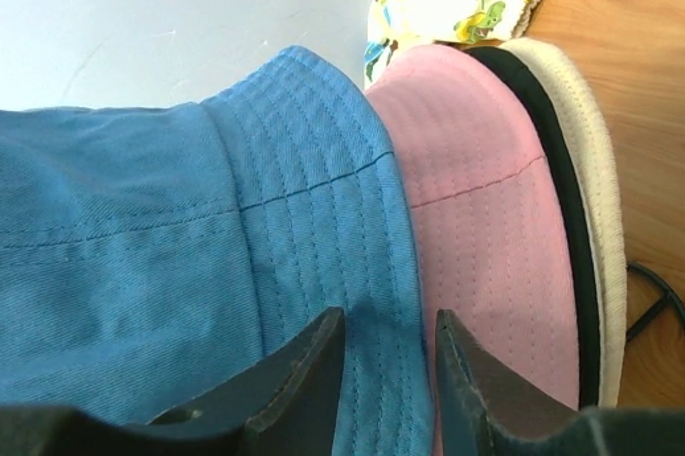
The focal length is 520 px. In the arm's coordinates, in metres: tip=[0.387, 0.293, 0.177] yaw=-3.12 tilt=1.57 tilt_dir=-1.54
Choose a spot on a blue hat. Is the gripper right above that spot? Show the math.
Blue hat: at (169, 243)
Spot straight below the gripper: (389, 321)
Offset right in the image ≈ -0.016 m
Offset up in the image ≈ 0.014 m
Image right, in the arm's axes = (cos(yaw), sin(yaw)) = (cos(-3.12), sin(-3.12)) = (-1.000, -0.022)
Image up, in the arm's axes = (-sin(yaw), cos(yaw)) = (0.022, -1.000)
Move = offset right × image right + offset up × image up = -0.016 × (-1.000, -0.022) + 0.014 × (0.022, -1.000) = (0.016, -0.014) m
New position = tip + move = (0.387, 0.293) + (0.016, -0.014) = (0.403, 0.279) m
Distance to move = √(0.016² + (-0.014)²) = 0.021 m
Lined up (within 0.02 m)? 0.021 ≥ 0.02, so no
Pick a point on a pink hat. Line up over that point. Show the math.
Pink hat: at (482, 194)
Spot straight below the gripper: (389, 321)
Offset right in the image ≈ 0.026 m
Offset up in the image ≈ 0.039 m
Image right, in the arm's axes = (cos(yaw), sin(yaw)) = (cos(-3.12), sin(-3.12)) = (-1.000, -0.022)
Image up, in the arm's axes = (-sin(yaw), cos(yaw)) = (0.022, -1.000)
Move = offset right × image right + offset up × image up = 0.026 × (-1.000, -0.022) + 0.039 × (0.022, -1.000) = (-0.025, -0.040) m
New position = tip + move = (0.387, 0.293) + (-0.025, -0.040) = (0.362, 0.253) m
Distance to move = √((-0.025)² + (-0.040)²) = 0.047 m
Lined up before the move (within 0.02 m)? 0.047 ≥ 0.02, so no
